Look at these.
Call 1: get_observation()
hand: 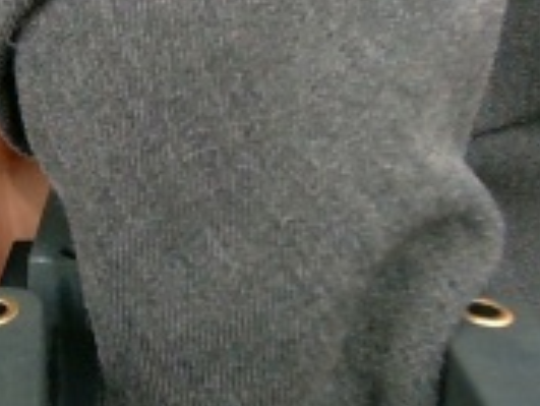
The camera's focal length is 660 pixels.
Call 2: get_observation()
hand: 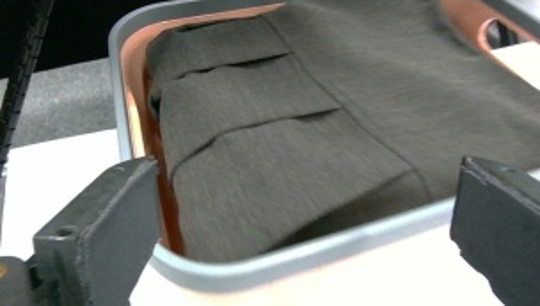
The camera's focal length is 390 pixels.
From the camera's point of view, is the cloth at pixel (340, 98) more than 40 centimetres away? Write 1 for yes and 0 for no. 0
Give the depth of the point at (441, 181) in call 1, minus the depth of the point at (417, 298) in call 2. -15 centimetres.
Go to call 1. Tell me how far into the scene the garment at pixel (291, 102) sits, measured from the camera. 7 centimetres.
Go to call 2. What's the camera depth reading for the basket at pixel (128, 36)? 24 centimetres.
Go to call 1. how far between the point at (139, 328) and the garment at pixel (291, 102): 3 centimetres.
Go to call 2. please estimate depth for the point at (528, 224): 7 centimetres.
